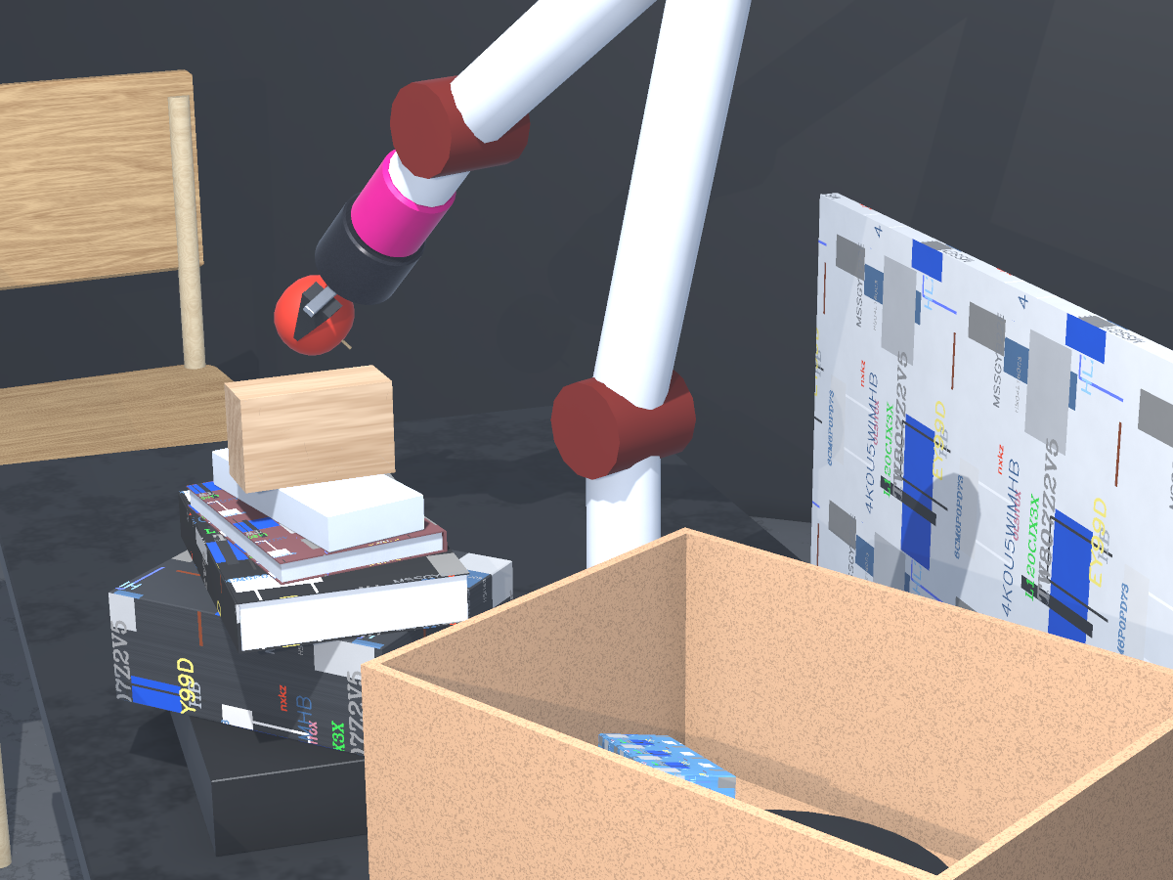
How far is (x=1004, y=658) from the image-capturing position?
1387 millimetres

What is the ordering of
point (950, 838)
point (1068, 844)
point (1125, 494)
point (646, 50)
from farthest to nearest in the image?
point (646, 50) → point (1125, 494) → point (950, 838) → point (1068, 844)

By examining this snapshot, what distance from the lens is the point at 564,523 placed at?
6.710 feet

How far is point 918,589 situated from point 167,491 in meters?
0.749

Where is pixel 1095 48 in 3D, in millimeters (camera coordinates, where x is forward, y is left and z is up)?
(3394, -755, 581)

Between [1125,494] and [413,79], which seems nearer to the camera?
[1125,494]

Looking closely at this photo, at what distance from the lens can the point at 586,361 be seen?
381.9 cm

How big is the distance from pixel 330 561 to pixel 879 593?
0.351m

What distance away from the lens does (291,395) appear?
1.497 metres

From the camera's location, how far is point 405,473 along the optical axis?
2.178 meters

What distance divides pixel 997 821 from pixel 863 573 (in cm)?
100.4

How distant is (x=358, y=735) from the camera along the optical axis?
1.477 metres

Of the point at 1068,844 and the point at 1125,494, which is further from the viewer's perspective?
the point at 1125,494

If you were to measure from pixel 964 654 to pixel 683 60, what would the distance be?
43.7 cm

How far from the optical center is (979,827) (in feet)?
4.695

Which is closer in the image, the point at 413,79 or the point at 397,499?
the point at 397,499

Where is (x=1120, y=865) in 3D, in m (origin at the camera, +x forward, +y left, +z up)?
(1.230, -0.287, -0.229)

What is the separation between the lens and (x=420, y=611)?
1475 mm

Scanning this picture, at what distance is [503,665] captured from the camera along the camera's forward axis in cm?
142.0

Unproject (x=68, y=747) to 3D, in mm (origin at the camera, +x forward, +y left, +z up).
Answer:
(1619, 367, -218)

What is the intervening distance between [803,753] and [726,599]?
113 mm

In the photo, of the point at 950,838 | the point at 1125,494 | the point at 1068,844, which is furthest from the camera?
the point at 1125,494

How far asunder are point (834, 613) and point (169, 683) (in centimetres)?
44.9
